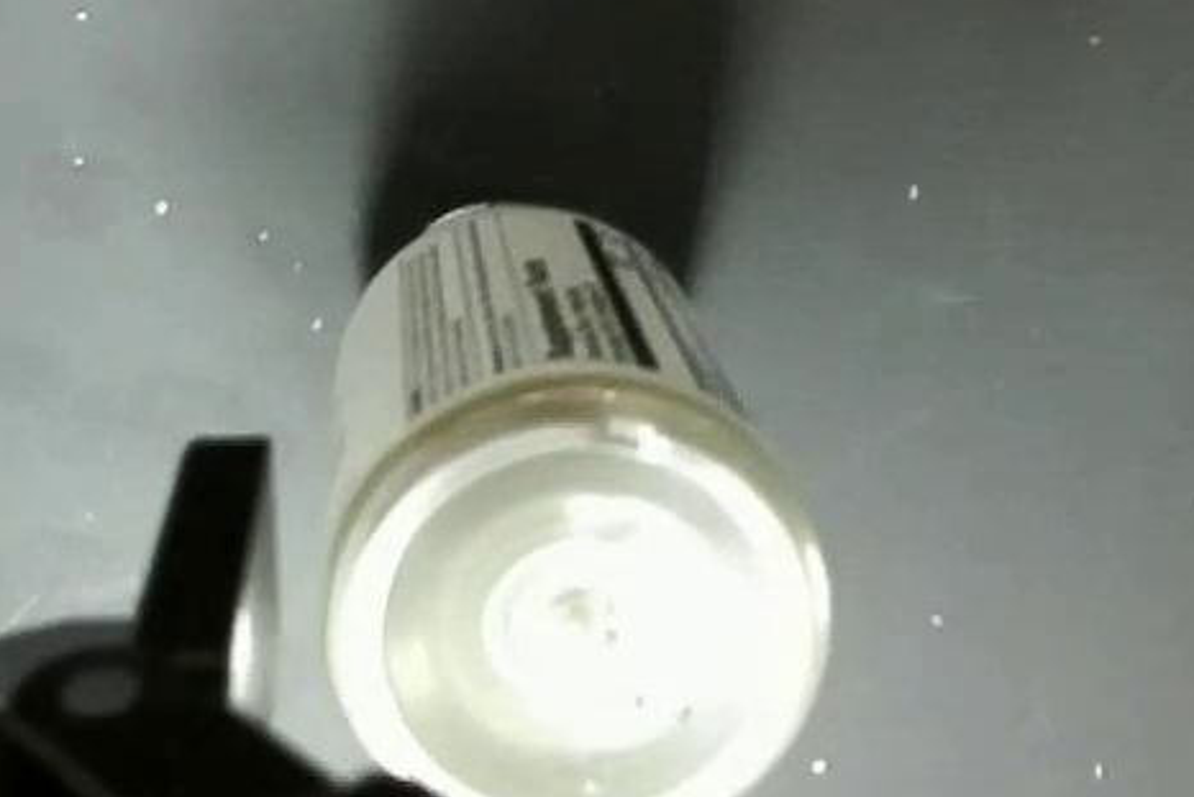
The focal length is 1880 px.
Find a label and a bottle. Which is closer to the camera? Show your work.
Label: at (523, 311), depth ≈ 20.5 cm
Bottle: at (575, 536), depth ≈ 17.8 cm
Compare the depths: 17.8 < 20.5
Closer to the camera: bottle
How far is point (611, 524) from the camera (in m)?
0.177
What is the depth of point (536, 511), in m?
0.177
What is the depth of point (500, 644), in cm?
18.1
